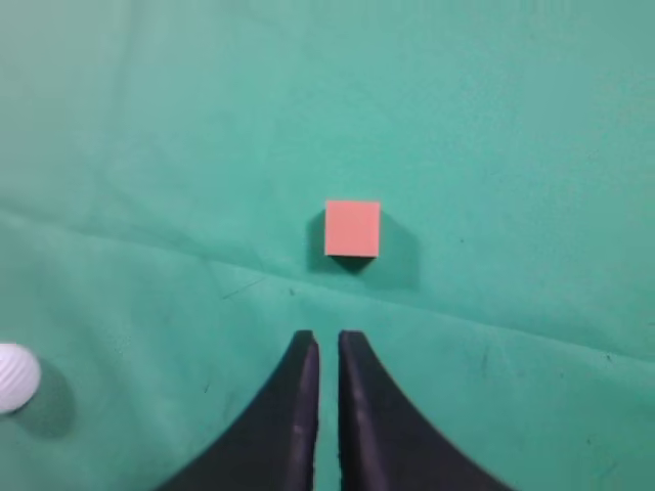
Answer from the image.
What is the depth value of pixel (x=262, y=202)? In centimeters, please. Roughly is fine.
approximately 37 cm
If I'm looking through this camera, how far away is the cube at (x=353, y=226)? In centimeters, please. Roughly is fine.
approximately 33 cm
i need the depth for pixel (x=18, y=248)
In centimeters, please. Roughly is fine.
approximately 37 cm
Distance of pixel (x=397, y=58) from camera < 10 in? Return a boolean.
false
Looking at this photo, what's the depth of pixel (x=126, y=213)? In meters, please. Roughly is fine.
approximately 0.37 m
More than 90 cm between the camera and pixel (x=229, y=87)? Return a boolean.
false
